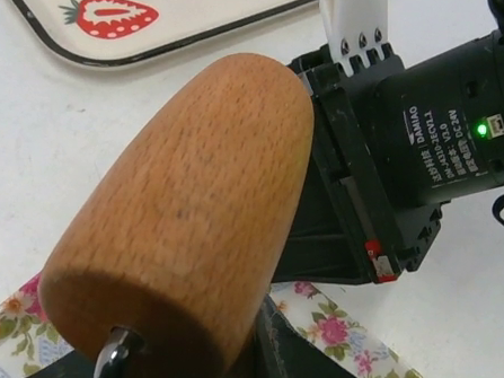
Wider than 0.05 metres? I mean the brown wooden roller at x=159, y=266. Return a boolean.
Answer:
false
Estimate depth: the brown wooden roller at x=159, y=266.
Answer:
Estimated at 0.068 metres.
Report the depth value at the floral tray at x=14, y=344.
Answer:
About 0.243 metres from the camera.
What's the straight distance from the brown wooden roller at x=159, y=266 over to the floral tray at x=14, y=344?
Answer:
0.206 metres or so.
